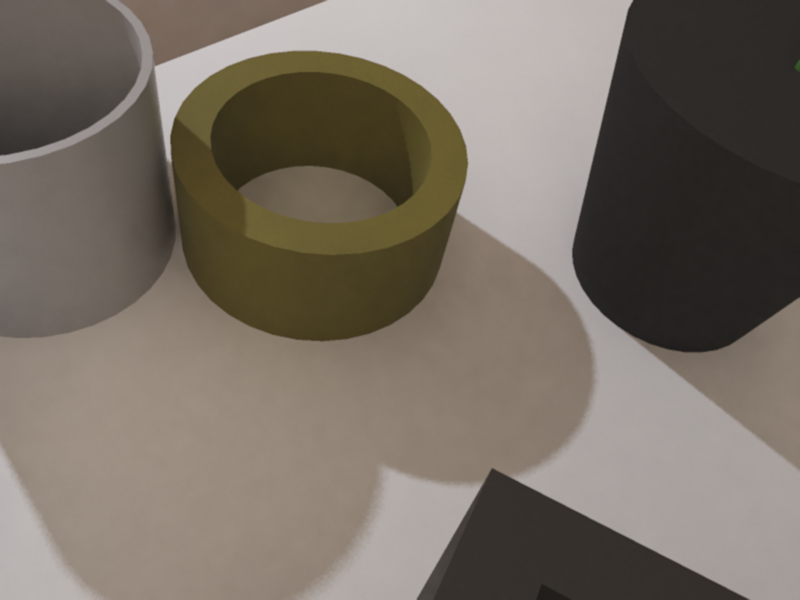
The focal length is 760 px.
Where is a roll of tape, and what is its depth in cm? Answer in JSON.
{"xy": [318, 130], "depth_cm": 30.6}
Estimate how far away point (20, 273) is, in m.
0.228
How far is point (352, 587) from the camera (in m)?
0.221
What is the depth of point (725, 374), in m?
0.288
